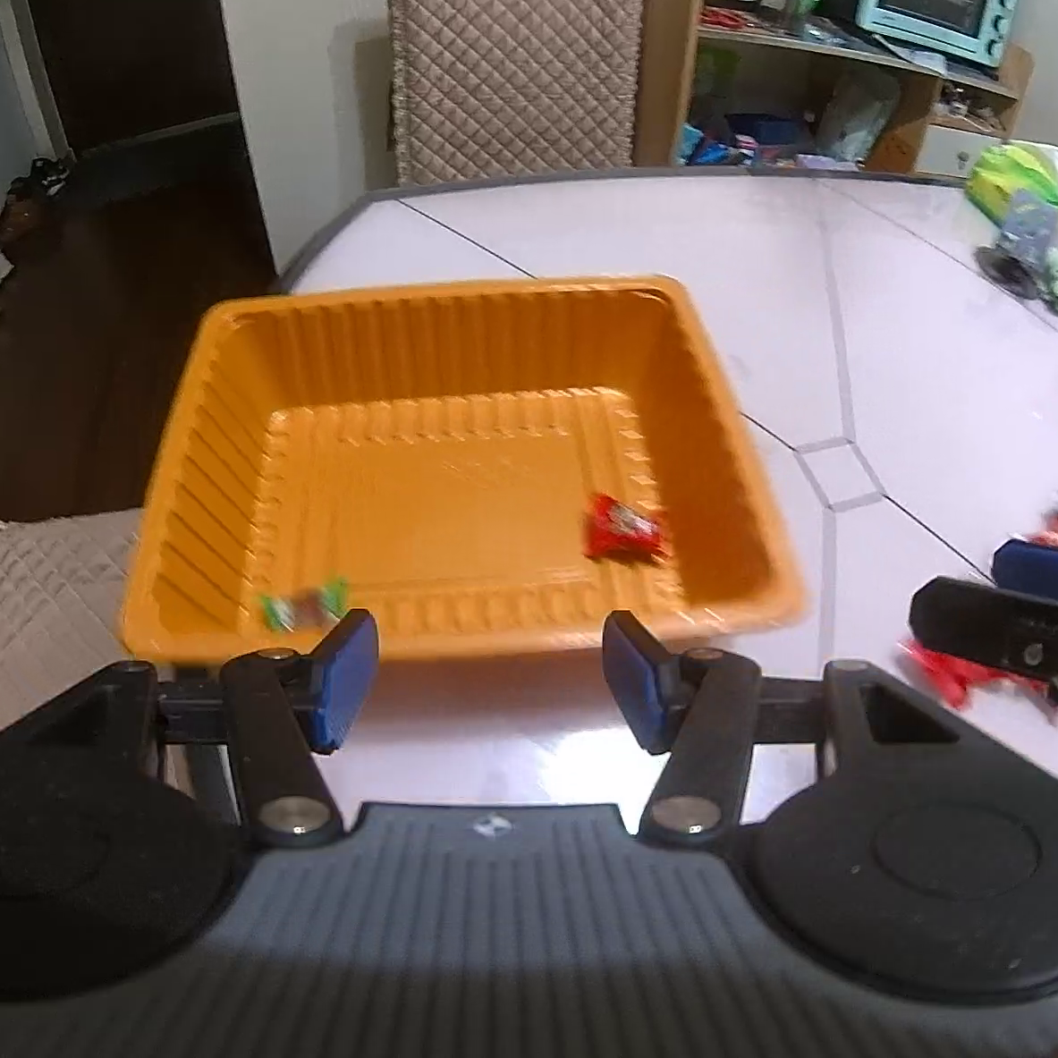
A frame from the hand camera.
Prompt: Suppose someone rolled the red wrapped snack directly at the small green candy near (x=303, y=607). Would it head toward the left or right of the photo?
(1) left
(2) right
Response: 1

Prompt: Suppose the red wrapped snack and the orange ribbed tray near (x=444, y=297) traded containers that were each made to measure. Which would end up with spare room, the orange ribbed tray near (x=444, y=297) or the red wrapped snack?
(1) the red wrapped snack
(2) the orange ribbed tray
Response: 1

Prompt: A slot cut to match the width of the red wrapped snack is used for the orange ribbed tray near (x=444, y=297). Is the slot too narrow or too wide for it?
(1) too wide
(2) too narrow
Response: 2

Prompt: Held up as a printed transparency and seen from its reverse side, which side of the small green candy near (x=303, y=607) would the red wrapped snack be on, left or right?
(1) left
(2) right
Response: 1

